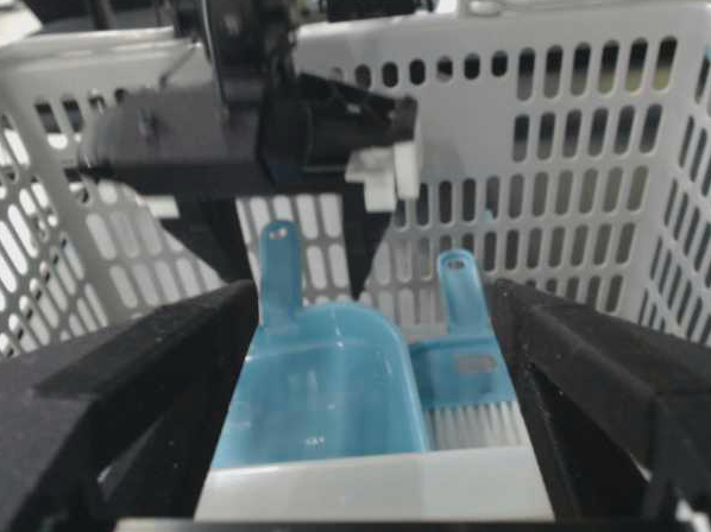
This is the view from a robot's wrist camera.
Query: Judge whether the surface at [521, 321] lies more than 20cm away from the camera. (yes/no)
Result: No
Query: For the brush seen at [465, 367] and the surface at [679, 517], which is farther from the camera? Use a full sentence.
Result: Of the brush seen at [465, 367] and the surface at [679, 517], the more distant from the viewpoint is the brush seen at [465, 367].
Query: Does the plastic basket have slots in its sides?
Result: Yes, it does.
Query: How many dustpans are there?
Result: One.
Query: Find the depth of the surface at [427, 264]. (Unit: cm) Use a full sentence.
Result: Looking through the camera, the surface at [427, 264] is about 50.7cm away.
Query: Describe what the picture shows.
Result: A dark gripper is in front of a blue dustpan and a matching brush with pale bristles, with a light grey slotted plastic basket around them.
